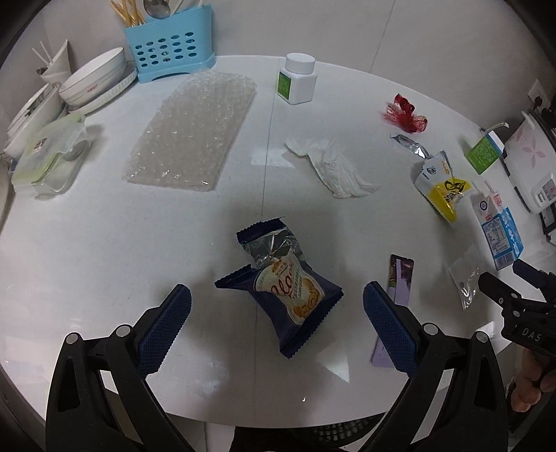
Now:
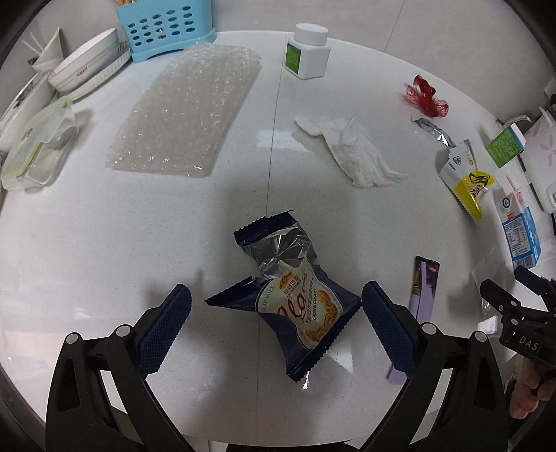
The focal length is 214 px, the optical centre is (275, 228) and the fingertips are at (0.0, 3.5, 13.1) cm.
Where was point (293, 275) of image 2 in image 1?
[282, 261]
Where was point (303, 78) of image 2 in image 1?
[293, 103]
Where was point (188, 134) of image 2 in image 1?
[196, 154]
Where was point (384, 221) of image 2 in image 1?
[361, 225]
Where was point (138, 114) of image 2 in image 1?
[150, 134]
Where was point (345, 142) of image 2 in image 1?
[325, 161]
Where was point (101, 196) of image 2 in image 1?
[117, 205]
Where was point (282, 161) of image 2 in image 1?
[274, 177]
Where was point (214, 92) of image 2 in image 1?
[217, 118]
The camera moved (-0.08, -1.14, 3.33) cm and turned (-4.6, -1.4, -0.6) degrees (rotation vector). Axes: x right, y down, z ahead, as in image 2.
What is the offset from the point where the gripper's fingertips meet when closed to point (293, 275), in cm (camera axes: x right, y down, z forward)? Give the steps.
In image 1: (282, 261)
Lens distortion: small
Without the rotation = (282, 261) rotated by (4.6, 1.4, 0.6) degrees = (287, 244)
Disparity in y = 244 − 275 = -31 px
Pixels from centre = 244 − 228 = 16 px
Depth = (focal length × move down − pixels from centre × move ahead) ÷ disparity = (214 × (-1.14) − 16 × 3.33) ÷ (-31) = (-243.96 − 53.28) ÷ (-31) = -297.24 ÷ (-31) = 9.6 cm
Right of the camera = (x − centre x) × depth ÷ focal length = (293 − 275) × 9.6 ÷ 214 = 0.8 cm
Down from the camera = (y − centre y) × depth ÷ focal length = (275 − 228) × 9.6 ÷ 214 = 2.1 cm
Offset = (right, down, depth) − fingertips = (0.8, 2.1, 9.6) − (0.0, 3.5, 13.1) = (0.8, -1.4, -3.5) cm
If I closed now, would that point be between the fingertips? no
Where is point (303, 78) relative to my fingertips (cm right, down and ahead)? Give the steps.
In image 1: (293, 103)
Lens distortion: too large to triangulate
Depth ≈ 20.7 cm
Right of the camera ≈ 3.3 cm
Down from the camera ≈ -17.9 cm
Offset = (right, down, depth) − fingertips = (3.3, -17.9, 20.7) − (0.0, 3.5, 13.1) = (3.3, -21.4, 7.6) cm
If I closed now, would that point be between the fingertips? no
